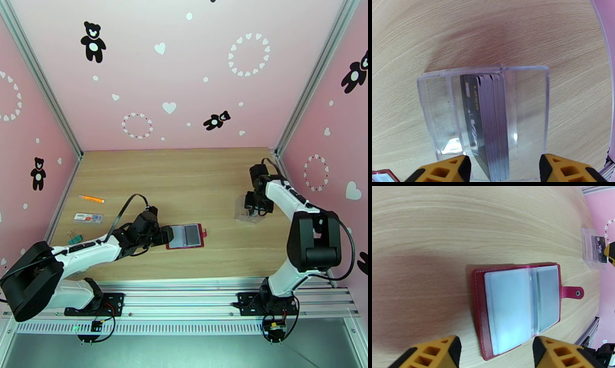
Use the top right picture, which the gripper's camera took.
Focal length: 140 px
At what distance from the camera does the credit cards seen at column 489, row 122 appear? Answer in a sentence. The distance from the camera to the credit cards seen at column 489, row 122 is 87 mm.
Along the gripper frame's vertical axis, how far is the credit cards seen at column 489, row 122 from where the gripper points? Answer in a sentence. According to the wrist camera, the credit cards seen at column 489, row 122 sits relative to the claw's center line at 28 mm up.
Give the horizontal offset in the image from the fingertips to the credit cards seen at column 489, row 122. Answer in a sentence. The arm's lateral step to align the jaws with the credit cards seen at column 489, row 122 is 11 mm left.
